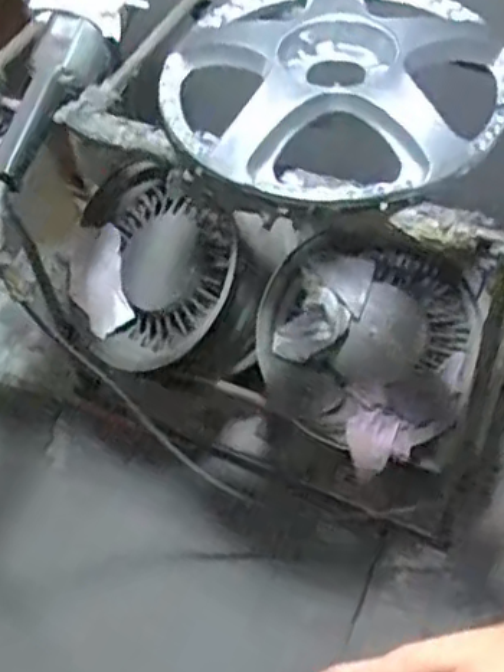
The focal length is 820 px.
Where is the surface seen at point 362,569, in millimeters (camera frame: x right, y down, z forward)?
(179, 378, 1351)

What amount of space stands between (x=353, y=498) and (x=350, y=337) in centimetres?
29.2

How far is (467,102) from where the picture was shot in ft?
3.13

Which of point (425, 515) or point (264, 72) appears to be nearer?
point (264, 72)

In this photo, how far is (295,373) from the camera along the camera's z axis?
4.246 ft

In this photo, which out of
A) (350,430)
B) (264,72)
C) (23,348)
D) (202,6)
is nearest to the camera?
(264,72)

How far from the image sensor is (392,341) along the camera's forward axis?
4.152 ft

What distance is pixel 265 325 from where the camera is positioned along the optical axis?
130.5 cm

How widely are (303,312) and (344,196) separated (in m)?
0.45

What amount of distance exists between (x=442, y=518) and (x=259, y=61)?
79.9 centimetres

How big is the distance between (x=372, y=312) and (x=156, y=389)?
1.515 feet

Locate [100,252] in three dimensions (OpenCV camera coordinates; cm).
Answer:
(-26.2, -14.4, 140.9)

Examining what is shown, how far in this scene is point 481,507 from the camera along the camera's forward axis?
4.419 ft

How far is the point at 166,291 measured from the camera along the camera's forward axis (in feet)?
4.35

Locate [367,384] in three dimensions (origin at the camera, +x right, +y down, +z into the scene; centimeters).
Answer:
(17.8, 7.5, 126.5)

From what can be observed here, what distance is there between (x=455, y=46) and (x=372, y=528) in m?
0.76

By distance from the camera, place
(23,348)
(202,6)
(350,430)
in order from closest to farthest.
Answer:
(202,6) < (350,430) < (23,348)

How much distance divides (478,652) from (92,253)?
1.13 meters

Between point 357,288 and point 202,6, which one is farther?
point 357,288

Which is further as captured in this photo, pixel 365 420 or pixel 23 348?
pixel 23 348

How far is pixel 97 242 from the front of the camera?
4.605 feet

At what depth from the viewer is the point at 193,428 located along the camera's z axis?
5.038ft

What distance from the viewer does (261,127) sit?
0.93 m
